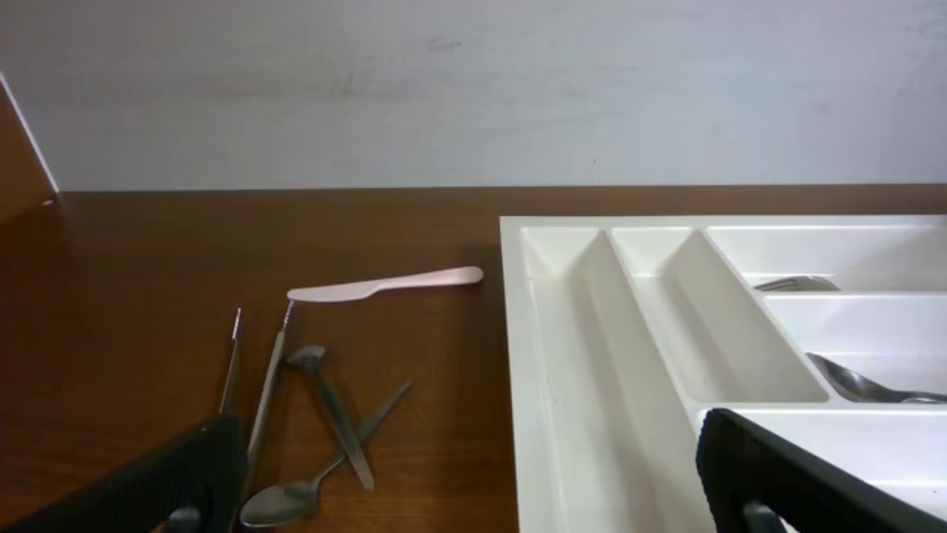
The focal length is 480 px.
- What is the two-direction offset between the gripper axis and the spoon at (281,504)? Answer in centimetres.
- Left by 10.5 cm, down by 15.7 cm.
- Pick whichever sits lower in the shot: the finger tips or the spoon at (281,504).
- The spoon at (281,504).
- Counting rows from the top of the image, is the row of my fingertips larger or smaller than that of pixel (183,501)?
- Smaller.
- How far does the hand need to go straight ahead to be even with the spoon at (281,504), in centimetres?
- Roughly 10.5 cm.
